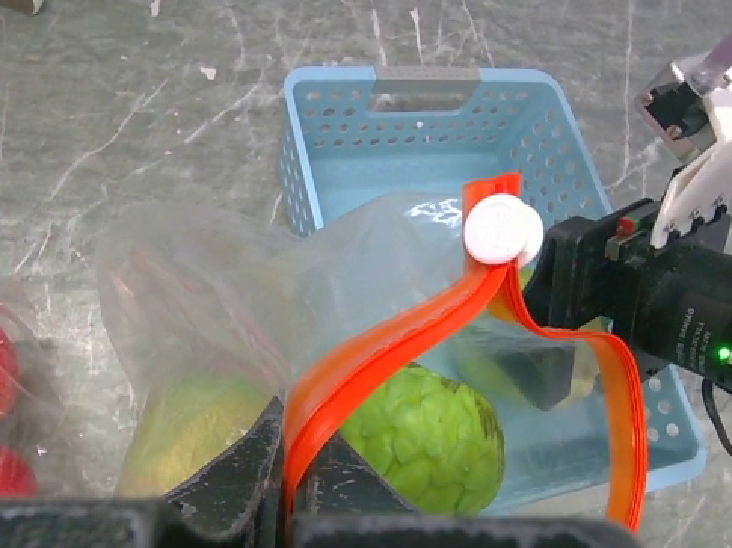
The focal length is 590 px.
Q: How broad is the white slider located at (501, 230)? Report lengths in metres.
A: 0.017
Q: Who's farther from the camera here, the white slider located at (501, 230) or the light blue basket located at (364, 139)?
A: light blue basket
